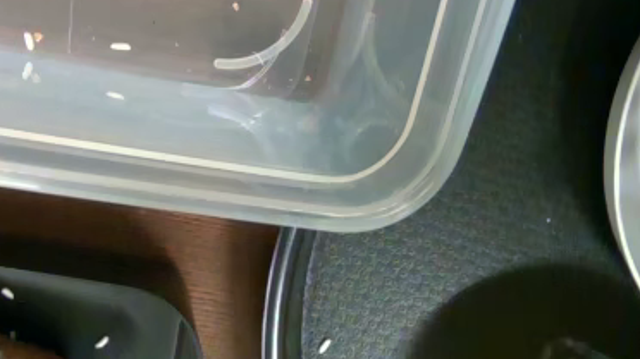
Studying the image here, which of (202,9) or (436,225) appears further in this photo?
(436,225)

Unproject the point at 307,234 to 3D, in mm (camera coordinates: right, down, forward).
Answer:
(-5, 19, 199)

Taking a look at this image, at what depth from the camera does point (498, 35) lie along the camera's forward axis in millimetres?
94

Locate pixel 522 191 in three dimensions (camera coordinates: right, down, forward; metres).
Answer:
(0.075, 0.004, 0.214)

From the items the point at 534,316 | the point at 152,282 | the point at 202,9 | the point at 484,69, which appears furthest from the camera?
the point at 534,316

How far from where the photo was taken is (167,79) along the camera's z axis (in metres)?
0.187

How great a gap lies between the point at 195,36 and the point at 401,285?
4.68 inches

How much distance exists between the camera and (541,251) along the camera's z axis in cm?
22.1

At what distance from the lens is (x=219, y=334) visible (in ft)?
0.700

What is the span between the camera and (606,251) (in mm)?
225

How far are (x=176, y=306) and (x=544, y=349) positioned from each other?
14.7cm

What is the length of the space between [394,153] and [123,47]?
0.389ft

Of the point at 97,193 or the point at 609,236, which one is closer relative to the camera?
the point at 97,193

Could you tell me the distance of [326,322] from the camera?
214mm

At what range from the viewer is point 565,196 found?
217 mm

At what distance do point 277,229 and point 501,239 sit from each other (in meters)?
0.085

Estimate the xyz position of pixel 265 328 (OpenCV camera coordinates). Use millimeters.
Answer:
(-19, 53, 196)

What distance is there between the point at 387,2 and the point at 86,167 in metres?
0.120

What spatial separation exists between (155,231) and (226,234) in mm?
26

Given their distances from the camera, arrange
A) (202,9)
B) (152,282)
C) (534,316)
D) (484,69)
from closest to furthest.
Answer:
(484,69) < (202,9) < (152,282) < (534,316)

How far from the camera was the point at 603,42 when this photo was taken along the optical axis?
205 mm

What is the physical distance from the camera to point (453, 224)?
0.213m
